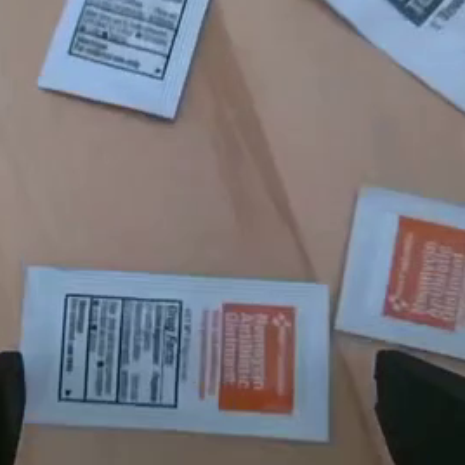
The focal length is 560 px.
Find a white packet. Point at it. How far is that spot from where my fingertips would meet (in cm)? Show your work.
Where the fingertips would meet: pixel (205, 381), depth ≈ 11.0 cm
White packet: pixel (162, 353), depth ≈ 11.5 cm
Ahead = object depth - fingertip depth = 11.5 - 11.0 = 0.5 cm
Right of the fingertips ≈ -0.8 cm
Down from the fingertips ≈ -0.5 cm
Straight-line distance = √(ahead² + right² + down²) = √(0.5² + (-0.8)² + (-0.5)²) = 1.1 cm
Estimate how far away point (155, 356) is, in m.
0.115
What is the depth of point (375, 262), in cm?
11.7
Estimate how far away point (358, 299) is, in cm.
11.6
